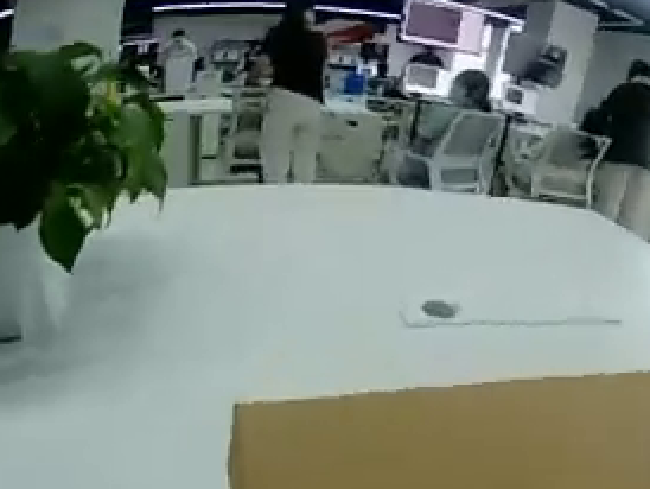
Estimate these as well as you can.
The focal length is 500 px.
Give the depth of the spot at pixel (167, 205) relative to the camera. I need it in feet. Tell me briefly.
The spot at pixel (167, 205) sits about 2.9 feet away.
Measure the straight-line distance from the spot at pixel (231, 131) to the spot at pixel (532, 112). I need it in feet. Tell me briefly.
Around 7.1 feet, point to point.
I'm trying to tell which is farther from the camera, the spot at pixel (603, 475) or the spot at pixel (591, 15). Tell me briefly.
The spot at pixel (591, 15) is the more distant one.
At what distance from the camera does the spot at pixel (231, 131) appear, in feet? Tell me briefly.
9.8 feet or so.
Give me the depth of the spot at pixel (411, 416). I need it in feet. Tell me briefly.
It's roughly 0.8 feet from the lens.
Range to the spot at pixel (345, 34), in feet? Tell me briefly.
Estimated at 21.1 feet.
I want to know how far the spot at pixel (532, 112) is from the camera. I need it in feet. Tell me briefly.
It's 11.5 feet away.
